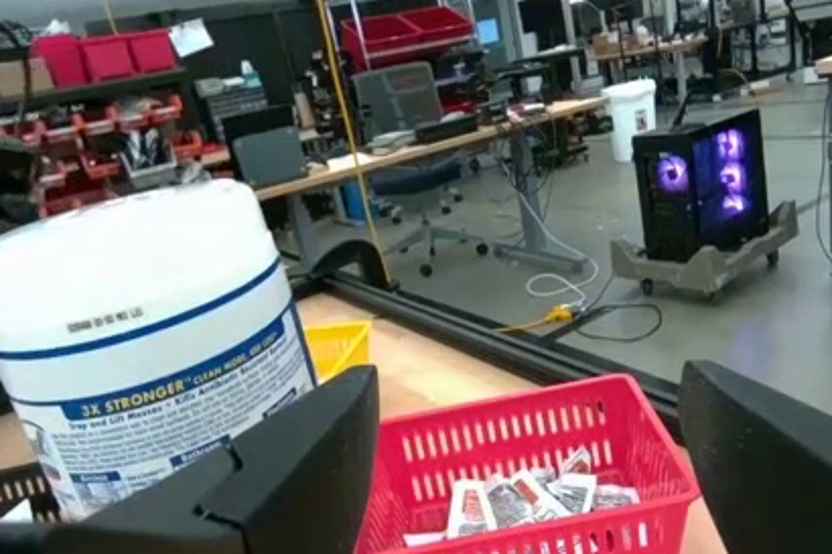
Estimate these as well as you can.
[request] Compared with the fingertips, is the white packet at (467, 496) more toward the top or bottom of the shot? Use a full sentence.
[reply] The white packet at (467, 496) is nearer the bottom of the shot than the fingertips.
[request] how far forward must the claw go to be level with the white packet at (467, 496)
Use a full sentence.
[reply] Along where the gripper points, the separation between its tips and the white packet at (467, 496) is 184 mm.
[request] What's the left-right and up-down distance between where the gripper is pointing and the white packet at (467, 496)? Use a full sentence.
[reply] The sideways and vertical offset from the gripper's axis to the white packet at (467, 496) is 8 mm to the left and 173 mm down.
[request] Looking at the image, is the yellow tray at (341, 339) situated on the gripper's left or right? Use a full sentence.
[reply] Relative to my fingers, the yellow tray is on my left.
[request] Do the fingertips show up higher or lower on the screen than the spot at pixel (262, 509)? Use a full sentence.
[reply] In the camera image, the fingertips appear higher than the spot at pixel (262, 509).
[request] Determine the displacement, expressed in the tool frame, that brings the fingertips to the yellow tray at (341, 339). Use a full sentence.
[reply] It's 108 mm to the left, 181 mm down and 385 mm forward in the gripper's frame.
